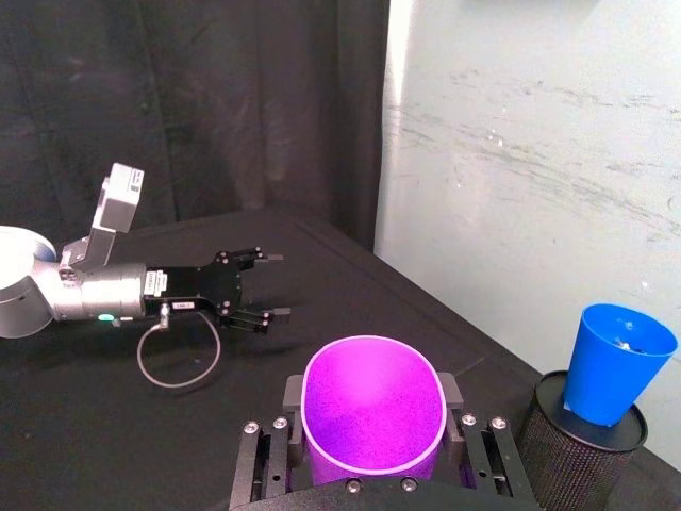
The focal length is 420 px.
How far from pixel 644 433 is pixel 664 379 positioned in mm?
415

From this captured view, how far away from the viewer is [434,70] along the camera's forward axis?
909mm

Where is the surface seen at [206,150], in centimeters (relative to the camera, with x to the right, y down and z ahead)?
(-26.2, -20.8, 82.4)

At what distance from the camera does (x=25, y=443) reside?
0.396 m

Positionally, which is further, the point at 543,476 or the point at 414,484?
the point at 543,476

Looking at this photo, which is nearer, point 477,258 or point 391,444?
point 391,444

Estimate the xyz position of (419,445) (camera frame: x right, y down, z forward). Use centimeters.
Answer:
(3.1, 7.4, 16.2)

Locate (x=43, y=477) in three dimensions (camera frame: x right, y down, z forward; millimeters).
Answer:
(-263, 196, 368)

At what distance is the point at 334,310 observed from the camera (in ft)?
2.007

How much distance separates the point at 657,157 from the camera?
0.583 m

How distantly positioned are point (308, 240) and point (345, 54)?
1.349ft

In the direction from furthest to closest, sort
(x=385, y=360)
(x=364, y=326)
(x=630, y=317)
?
(x=364, y=326) → (x=630, y=317) → (x=385, y=360)

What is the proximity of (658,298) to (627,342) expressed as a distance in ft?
1.231

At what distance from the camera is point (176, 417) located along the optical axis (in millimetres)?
429

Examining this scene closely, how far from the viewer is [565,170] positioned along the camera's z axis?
2.302 ft

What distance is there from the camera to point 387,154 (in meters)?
1.105

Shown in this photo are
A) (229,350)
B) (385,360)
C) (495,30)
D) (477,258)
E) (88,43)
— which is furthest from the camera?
(477,258)

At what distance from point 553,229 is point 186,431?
666 mm

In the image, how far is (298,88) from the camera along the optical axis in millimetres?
869

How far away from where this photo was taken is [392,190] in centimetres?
113.5

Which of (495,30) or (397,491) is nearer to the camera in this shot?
(397,491)

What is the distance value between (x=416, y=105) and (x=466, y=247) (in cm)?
35.2

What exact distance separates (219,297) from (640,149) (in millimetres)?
614
